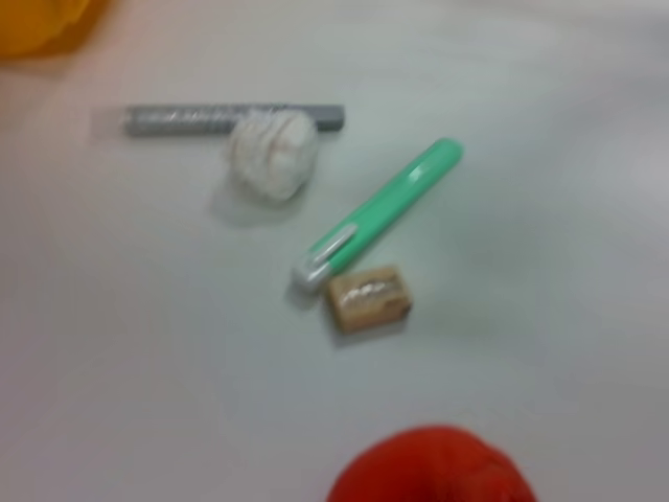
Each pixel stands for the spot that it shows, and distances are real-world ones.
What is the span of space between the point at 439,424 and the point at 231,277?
0.109 meters

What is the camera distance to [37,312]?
26.5cm

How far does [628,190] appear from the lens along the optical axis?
342 millimetres

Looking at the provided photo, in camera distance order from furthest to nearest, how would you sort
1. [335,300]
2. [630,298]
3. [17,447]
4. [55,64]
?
[55,64], [630,298], [335,300], [17,447]

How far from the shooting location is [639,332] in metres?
0.287

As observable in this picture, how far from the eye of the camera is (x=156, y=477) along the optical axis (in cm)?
22.9

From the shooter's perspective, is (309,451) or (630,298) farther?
(630,298)

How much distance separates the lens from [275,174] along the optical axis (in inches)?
11.62

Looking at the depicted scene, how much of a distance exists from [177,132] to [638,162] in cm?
25.2

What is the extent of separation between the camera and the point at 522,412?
0.844ft

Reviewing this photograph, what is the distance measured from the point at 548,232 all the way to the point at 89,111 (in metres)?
0.246

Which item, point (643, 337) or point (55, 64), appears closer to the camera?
point (643, 337)

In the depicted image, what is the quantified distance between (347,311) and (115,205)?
0.125 metres

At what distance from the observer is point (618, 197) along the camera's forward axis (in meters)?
0.339

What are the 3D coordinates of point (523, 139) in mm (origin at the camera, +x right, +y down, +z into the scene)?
(110, -64, 360)

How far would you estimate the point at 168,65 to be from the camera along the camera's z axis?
0.371m

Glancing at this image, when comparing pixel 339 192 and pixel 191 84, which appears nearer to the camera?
pixel 339 192

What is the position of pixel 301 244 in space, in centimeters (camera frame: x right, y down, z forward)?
(-1.2, -0.4, 29.9)

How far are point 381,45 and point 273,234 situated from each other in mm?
169

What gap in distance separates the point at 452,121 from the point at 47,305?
0.232 meters

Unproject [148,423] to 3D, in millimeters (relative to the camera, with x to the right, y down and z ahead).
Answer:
(-67, 64, 241)

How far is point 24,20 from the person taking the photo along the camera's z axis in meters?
0.330

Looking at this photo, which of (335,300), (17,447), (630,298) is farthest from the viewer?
(630,298)
